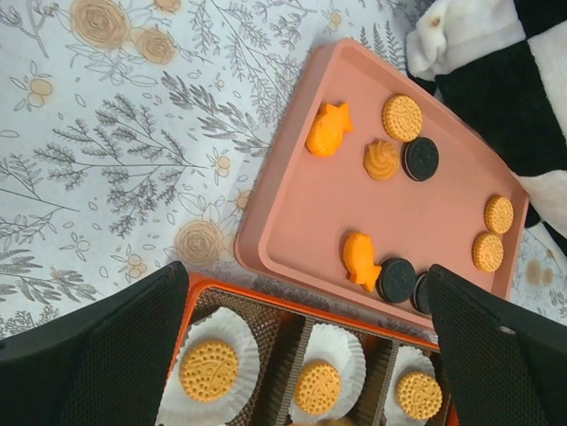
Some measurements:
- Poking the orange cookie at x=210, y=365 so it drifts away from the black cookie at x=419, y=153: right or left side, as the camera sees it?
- right
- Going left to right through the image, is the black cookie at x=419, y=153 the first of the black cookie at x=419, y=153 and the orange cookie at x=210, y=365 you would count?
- no
